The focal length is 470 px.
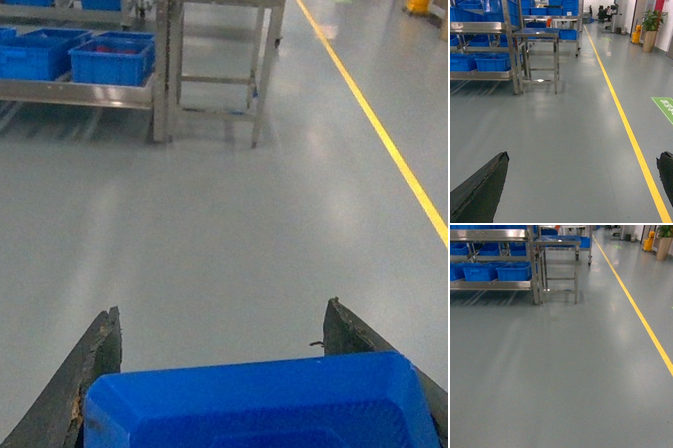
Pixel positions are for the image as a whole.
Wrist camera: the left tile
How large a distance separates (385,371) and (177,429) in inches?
1.23

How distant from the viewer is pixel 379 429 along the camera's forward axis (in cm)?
7.0

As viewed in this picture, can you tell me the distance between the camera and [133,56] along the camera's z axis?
2132 millimetres

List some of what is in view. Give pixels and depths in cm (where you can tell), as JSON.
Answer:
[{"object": "bottom shelf", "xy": [31, 90]}, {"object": "blue bins", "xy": [111, 60], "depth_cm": 213.3}]

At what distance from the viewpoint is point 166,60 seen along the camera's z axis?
7.511 feet

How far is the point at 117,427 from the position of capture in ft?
0.218

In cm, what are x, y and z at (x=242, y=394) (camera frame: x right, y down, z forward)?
(0.2, 2.3, 6.3)

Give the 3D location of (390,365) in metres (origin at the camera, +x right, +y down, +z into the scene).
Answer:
(0.024, 0.021, 0.071)

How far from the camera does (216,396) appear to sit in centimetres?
6.3

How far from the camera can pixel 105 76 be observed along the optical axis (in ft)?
7.147

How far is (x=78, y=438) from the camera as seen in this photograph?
6.4 centimetres

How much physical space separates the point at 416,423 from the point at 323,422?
1.4 centimetres

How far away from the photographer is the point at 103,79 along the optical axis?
2189 mm

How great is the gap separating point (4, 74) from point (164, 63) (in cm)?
79.1
